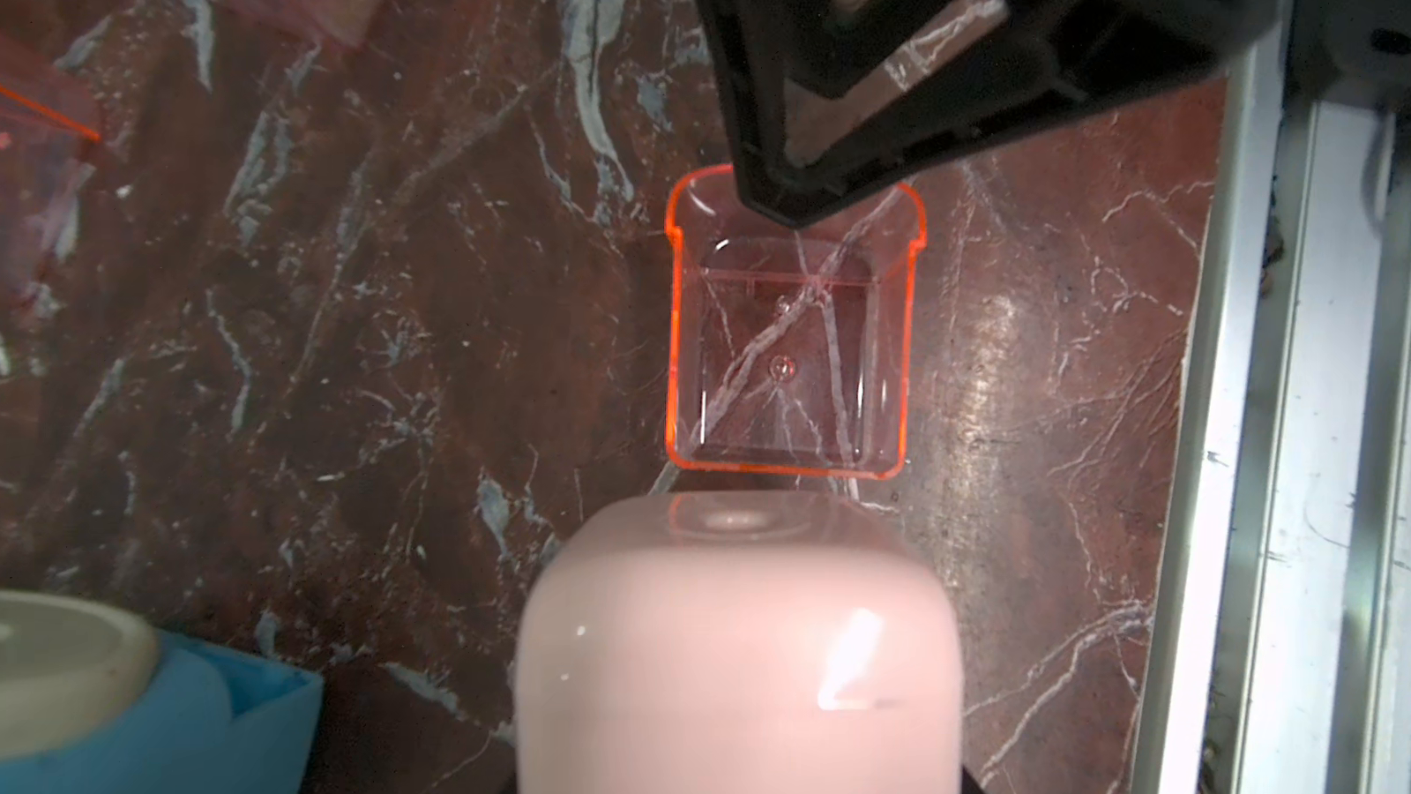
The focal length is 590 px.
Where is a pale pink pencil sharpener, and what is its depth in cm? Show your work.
Pixel: (742, 667)
Opposite edges: (517, 726), (959, 726)
Apparent size = 959 - 517 = 442 px
Physical size ~ 5.0 cm
Depth = focal length * physical size / apparent size = 590 * 5.0 / 442 = 6.7 cm
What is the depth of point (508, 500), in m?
0.15
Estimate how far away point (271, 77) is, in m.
0.15
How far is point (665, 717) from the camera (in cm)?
6.3
